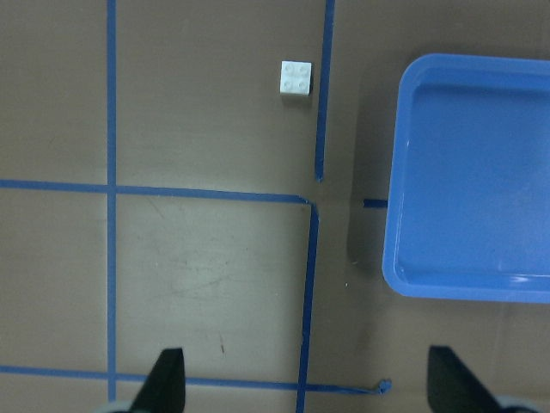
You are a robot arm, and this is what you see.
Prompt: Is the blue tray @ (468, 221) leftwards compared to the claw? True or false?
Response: false

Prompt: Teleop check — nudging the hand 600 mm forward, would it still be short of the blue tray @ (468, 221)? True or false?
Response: false

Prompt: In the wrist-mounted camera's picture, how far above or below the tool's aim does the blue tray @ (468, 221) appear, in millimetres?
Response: 7 mm up

